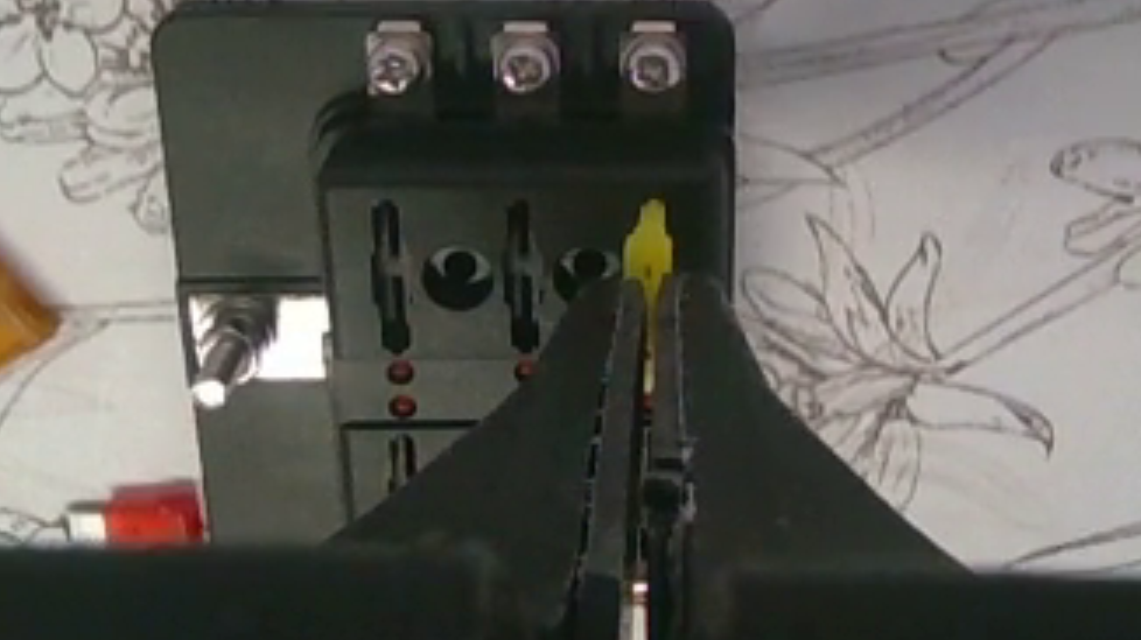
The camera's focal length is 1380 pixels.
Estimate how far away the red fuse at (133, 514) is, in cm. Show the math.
Real span ≈ 2.0 cm
Endpoints: (68, 514), (204, 514)
Apparent span = 204 - 68 = 136 px
Depth = focal length · real span / apparent span = 1380 · 2.0 / 136 = 20.3 cm
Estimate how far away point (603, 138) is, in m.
0.162
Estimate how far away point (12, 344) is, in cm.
18.1
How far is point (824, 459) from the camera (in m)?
0.093
